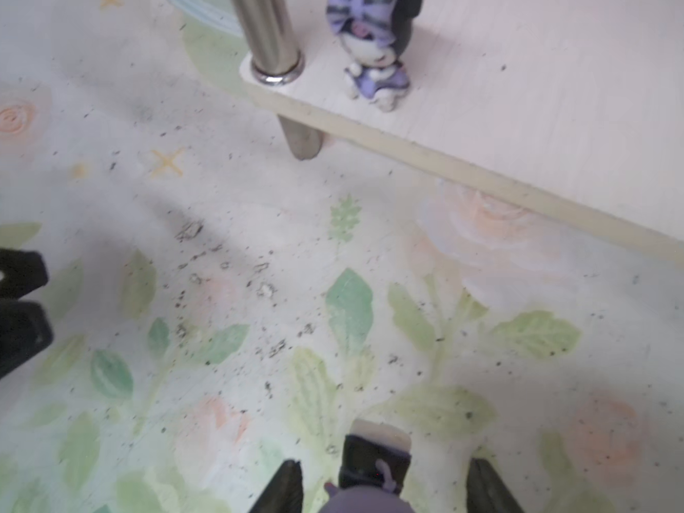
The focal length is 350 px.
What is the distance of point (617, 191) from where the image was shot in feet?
0.500

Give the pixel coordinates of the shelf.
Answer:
[596, 91]

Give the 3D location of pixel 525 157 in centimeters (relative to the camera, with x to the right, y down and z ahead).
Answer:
(9.2, -4.6, 16.6)

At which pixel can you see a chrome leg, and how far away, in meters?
(270, 15), 0.176 meters

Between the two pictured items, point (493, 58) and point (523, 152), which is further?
point (493, 58)

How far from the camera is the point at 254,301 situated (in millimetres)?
228

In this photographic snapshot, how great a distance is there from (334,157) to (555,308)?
180mm

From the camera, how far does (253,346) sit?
0.217 meters

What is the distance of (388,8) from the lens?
0.467 ft

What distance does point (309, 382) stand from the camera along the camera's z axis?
0.204 meters

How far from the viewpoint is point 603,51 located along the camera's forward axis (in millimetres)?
185

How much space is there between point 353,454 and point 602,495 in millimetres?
156

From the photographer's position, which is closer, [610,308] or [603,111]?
[603,111]

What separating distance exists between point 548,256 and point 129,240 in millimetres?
282

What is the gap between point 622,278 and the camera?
19.9 cm

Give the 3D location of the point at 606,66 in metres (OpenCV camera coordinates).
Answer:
(0.147, -0.099, 0.181)

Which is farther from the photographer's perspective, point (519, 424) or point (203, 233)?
point (203, 233)

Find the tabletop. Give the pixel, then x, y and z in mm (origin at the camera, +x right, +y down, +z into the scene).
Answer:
(170, 330), at (-105, 44, 229)

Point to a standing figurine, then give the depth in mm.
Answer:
(375, 47), 157 mm

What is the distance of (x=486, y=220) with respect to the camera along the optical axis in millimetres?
227

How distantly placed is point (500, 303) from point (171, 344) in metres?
0.206
